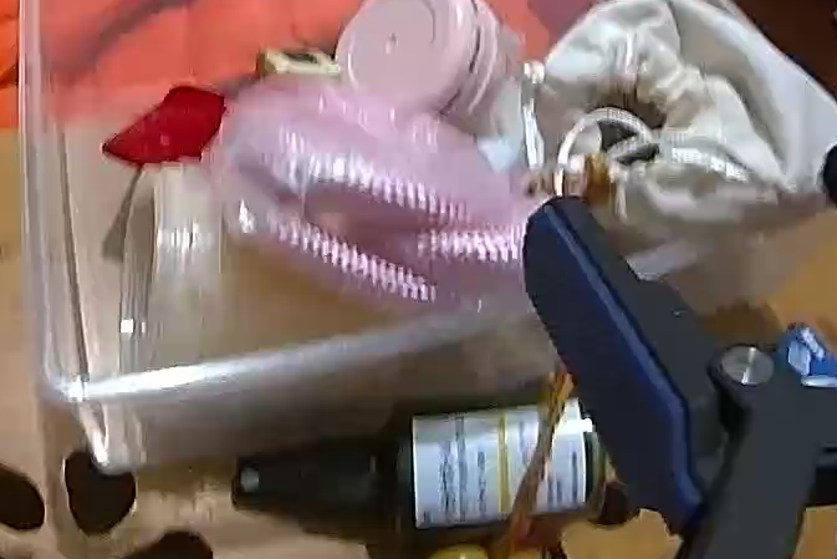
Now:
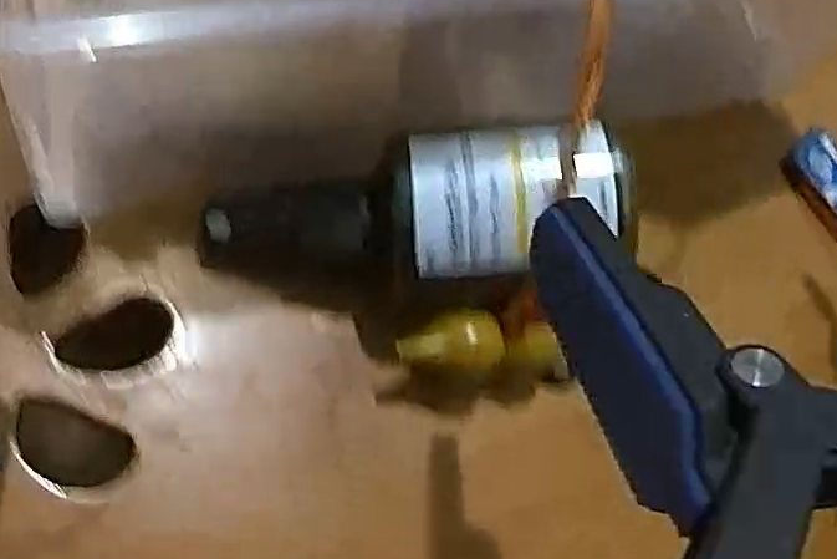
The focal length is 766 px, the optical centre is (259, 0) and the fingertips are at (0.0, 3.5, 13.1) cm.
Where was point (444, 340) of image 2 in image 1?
out of view
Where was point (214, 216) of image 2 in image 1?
[246, 472]
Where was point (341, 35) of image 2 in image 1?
[351, 362]
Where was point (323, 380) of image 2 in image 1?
out of view
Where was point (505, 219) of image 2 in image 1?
[490, 482]
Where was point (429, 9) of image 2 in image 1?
[426, 337]
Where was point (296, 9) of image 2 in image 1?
[311, 350]
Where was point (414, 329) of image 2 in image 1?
out of view
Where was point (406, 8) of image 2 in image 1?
[406, 337]
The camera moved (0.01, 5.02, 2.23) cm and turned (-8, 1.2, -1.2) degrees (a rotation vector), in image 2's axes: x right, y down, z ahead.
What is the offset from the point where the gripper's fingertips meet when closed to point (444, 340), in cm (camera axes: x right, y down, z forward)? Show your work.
Match in image 1: out of view, so can't triangulate
Depth ~ 14.6 cm
Right of the camera ~ 3.9 cm
Down from the camera ~ 7.1 cm
From the fingertips = (right, down, depth) - fingertips = (3.9, 7.1, 14.6) - (0.0, 3.5, 13.1) = (3.9, 3.6, 1.5) cm
If I closed now, would that point be between the fingertips? no
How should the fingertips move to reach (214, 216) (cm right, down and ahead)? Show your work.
Match in image 1: (246, 472)
Lens distortion: too large to triangulate
Depth ~ 16.8 cm
Right of the camera ~ -1.0 cm
Down from the camera ~ 4.9 cm
From the fingertips = (right, down, depth) - fingertips = (-1.0, 4.9, 16.8) - (0.0, 3.5, 13.1) = (-1.0, 1.4, 3.7) cm
If I closed now, would that point be between the fingertips? no
